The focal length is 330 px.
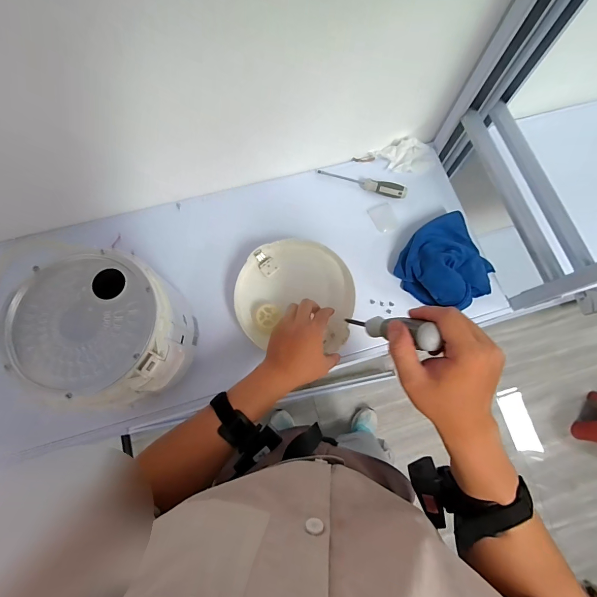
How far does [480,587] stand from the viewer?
23.9 centimetres

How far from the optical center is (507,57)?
0.527 meters

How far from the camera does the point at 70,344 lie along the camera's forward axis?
0.403 m

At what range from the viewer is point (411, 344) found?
12.05 inches

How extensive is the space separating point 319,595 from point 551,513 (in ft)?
6.608

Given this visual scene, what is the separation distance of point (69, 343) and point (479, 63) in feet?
2.475

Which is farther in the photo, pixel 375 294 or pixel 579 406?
pixel 579 406

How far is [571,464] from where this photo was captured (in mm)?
1531

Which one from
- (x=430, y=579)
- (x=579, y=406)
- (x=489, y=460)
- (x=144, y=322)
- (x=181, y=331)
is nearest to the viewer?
(x=430, y=579)

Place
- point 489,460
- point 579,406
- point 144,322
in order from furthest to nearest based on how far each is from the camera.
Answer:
point 579,406
point 144,322
point 489,460

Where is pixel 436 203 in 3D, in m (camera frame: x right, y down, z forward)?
(0.283, -0.194, 0.666)

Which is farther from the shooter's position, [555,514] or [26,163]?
[555,514]

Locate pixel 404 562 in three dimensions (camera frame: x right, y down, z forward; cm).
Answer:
(7.8, 19.5, 24.1)

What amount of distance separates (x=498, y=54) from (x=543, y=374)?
155.8cm

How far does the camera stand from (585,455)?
1.505 metres

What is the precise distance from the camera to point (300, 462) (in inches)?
14.18

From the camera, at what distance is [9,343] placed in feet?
1.285

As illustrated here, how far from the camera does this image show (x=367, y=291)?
24.94 inches

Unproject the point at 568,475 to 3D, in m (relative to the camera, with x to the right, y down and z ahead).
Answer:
(1.278, 0.838, 1.543)

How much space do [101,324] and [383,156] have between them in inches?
24.50

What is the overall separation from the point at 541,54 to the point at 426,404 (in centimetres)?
61.0

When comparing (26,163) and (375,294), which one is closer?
(375,294)

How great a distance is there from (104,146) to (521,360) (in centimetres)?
194.3
